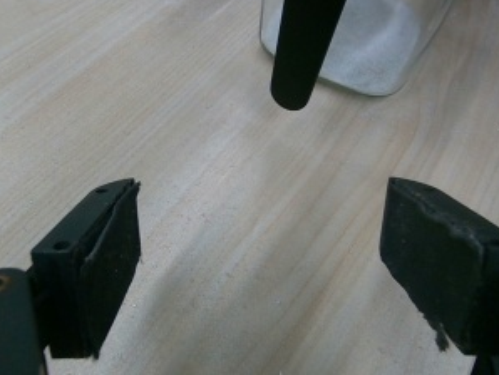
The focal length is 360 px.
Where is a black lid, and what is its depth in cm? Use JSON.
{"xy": [305, 35], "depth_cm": 11.3}
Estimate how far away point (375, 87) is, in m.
0.165
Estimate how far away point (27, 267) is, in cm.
12.5
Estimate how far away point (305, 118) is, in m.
0.161
